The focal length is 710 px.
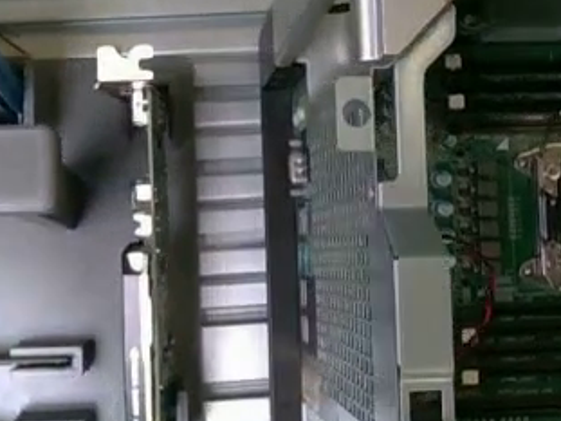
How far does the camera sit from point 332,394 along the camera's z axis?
301mm

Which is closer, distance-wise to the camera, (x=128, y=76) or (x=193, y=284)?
(x=128, y=76)

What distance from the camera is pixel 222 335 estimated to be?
1.235 feet

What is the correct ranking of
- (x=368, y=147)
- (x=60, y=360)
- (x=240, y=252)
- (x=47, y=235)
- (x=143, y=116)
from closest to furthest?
(x=368, y=147) < (x=143, y=116) < (x=60, y=360) < (x=47, y=235) < (x=240, y=252)

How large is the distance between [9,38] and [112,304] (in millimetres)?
154

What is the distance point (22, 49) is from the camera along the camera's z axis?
37.0 cm

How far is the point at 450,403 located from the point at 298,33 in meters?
0.155

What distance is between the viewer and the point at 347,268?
0.273 m

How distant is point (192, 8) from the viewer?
1.268ft

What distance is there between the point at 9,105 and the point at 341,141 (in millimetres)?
167

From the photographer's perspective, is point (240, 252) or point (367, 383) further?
point (240, 252)

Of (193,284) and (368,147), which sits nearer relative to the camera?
(368,147)

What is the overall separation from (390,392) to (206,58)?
22.6 cm

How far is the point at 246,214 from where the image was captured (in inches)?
15.07

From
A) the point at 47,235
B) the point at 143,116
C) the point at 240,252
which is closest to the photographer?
the point at 143,116

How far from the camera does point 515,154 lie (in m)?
0.388

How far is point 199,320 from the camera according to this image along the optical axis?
14.77 inches

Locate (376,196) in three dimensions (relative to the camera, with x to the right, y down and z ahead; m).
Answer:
(0.030, -0.005, 0.235)

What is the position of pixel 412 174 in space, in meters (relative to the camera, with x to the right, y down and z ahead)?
(0.041, -0.011, 0.235)

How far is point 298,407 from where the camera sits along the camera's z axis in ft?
1.198

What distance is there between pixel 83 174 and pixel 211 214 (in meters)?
0.071

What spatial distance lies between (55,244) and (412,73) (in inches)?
8.22

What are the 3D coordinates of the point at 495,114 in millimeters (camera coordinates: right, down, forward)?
(109, -49, 386)
